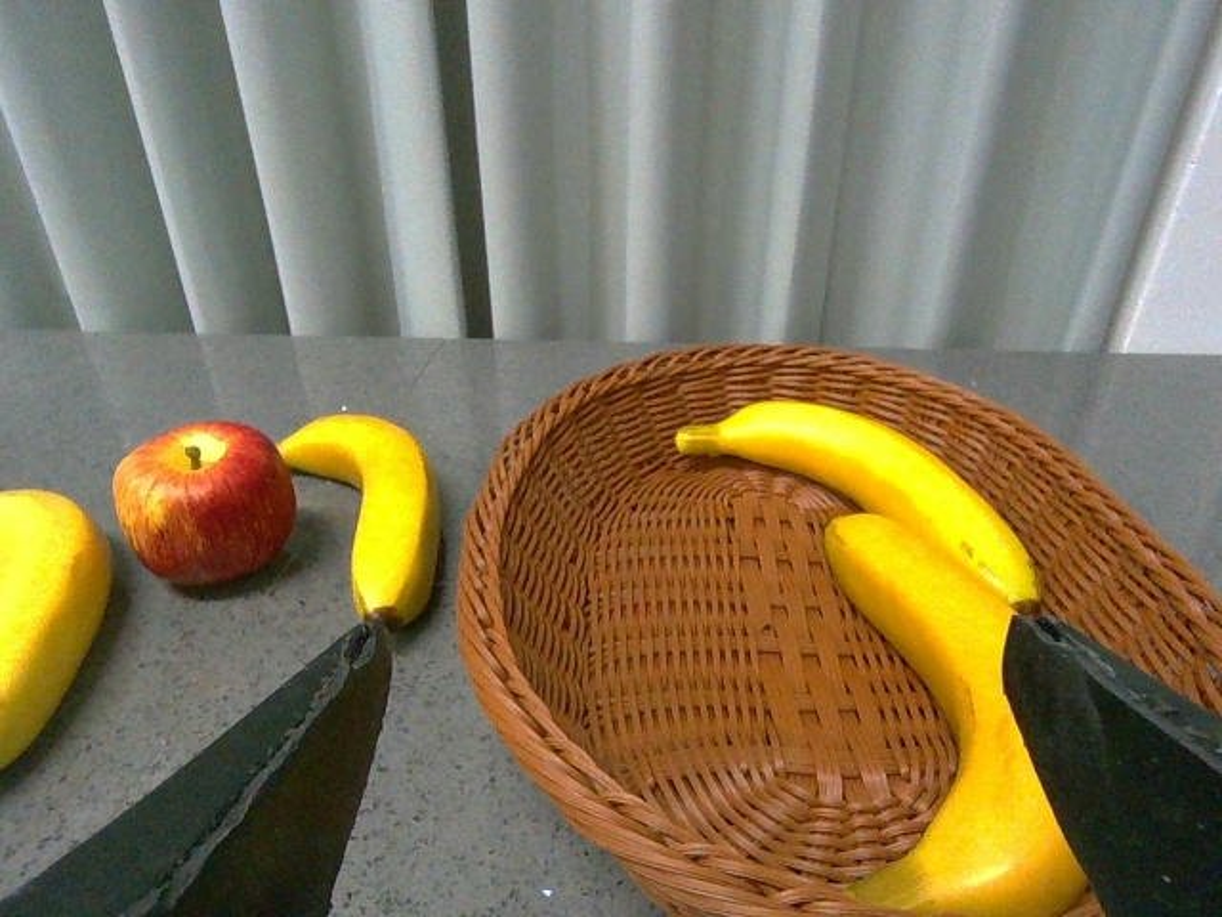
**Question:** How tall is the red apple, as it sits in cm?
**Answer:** I'd say 6.4 cm.

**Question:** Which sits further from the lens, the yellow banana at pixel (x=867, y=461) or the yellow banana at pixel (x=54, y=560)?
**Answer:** It would be the yellow banana at pixel (x=867, y=461).

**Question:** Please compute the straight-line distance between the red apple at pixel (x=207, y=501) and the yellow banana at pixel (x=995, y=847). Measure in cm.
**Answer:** About 31.2 cm, straight-line.

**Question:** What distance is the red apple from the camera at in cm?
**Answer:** 32.2 cm from the camera.

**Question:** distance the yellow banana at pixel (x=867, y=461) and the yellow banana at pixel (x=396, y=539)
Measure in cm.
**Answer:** Around 22.5 cm.

